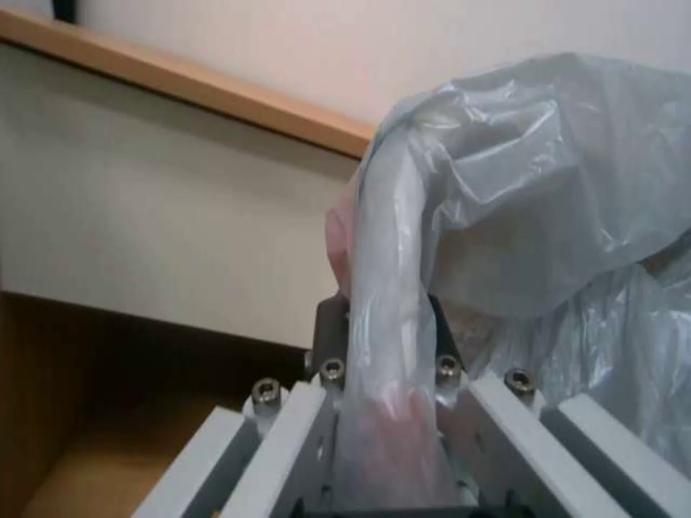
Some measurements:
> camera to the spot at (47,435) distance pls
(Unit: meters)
In this image, the depth of the spot at (47,435) is roughly 0.402 meters.
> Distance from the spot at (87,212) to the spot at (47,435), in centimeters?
From the spot at (47,435) to the spot at (87,212) it is 25.4 centimeters.
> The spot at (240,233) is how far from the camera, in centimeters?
The spot at (240,233) lies at roughly 30.6 centimeters from the camera.
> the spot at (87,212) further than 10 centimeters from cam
yes
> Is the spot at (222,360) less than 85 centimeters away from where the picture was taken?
yes
